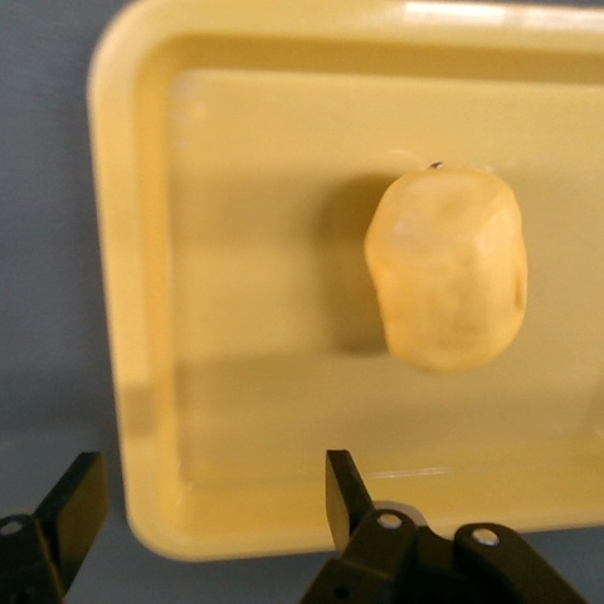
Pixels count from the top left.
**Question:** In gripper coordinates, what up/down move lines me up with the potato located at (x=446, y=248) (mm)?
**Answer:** 82 mm up.

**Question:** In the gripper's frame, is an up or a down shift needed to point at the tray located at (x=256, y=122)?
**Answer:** Up.

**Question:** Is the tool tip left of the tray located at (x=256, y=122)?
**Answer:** Yes.

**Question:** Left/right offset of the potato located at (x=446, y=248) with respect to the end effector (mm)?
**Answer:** 84 mm to the right.

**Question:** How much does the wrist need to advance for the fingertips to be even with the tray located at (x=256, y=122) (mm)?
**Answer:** 46 mm.

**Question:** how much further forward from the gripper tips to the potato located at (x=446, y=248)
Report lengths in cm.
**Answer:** 2.2 cm.

